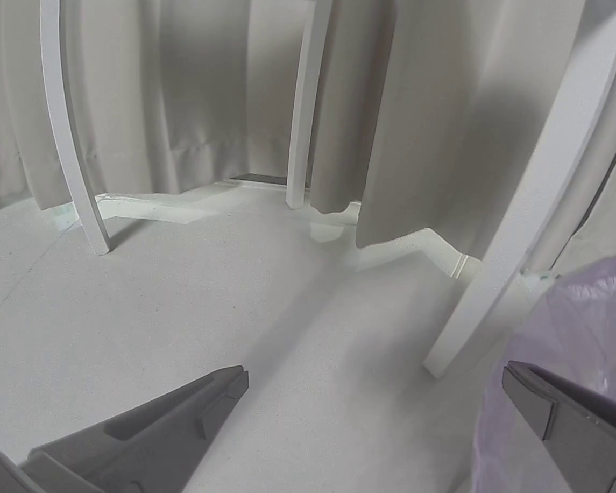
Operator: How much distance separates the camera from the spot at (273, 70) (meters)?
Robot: 0.420 m
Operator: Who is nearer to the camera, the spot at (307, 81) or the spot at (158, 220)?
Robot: the spot at (307, 81)
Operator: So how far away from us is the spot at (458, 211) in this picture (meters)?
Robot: 0.393 m
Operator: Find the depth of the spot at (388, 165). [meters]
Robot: 0.331 m
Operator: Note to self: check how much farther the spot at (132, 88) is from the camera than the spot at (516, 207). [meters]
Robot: 0.221 m
